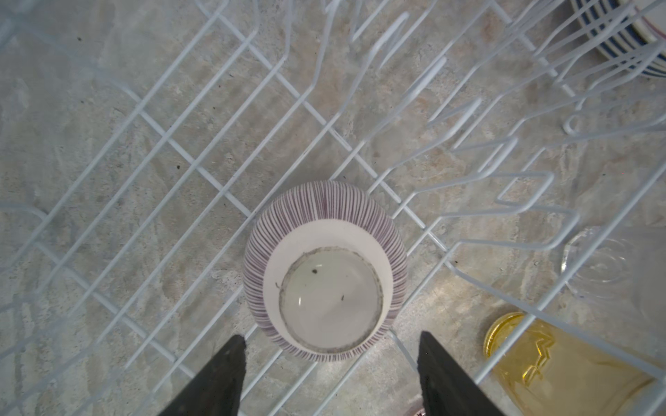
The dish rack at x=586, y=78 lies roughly 29.6 cm from the fingertips.
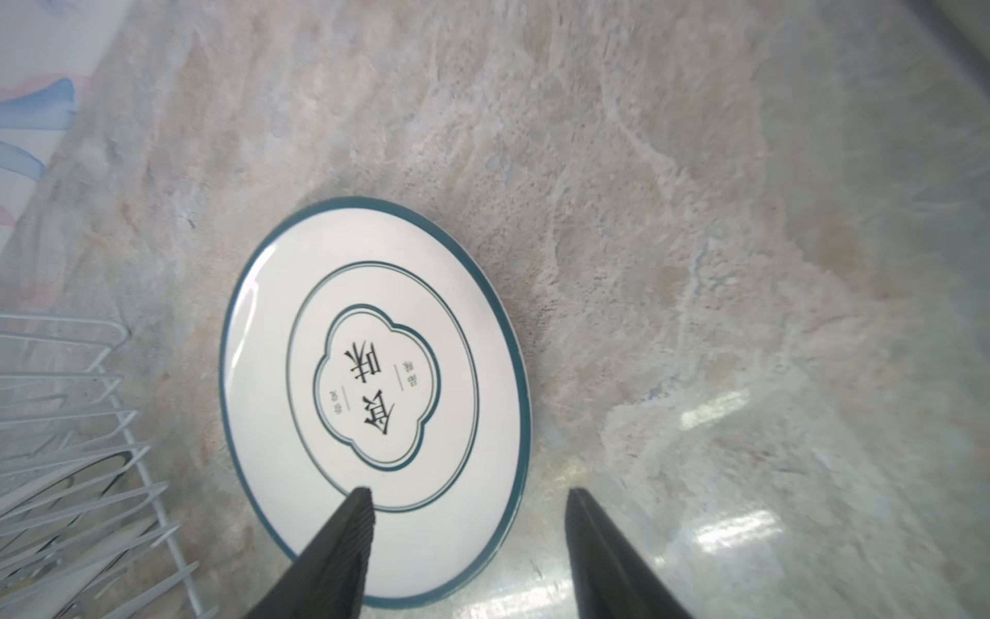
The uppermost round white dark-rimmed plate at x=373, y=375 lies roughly 9.2 cm from the fingertips.
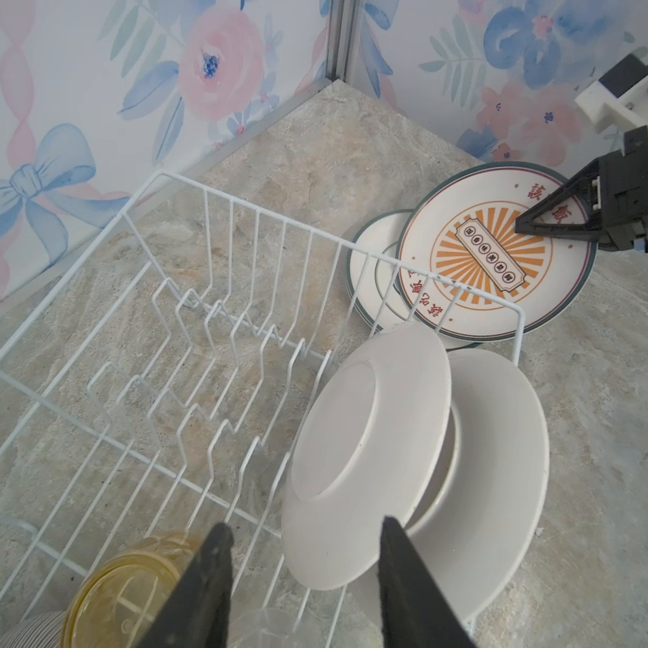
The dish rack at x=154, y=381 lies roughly 30.1 cm from the fingertips.
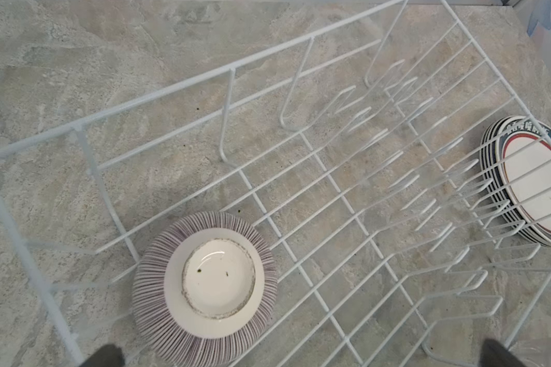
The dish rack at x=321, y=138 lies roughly 32.7 cm from the fingertips.
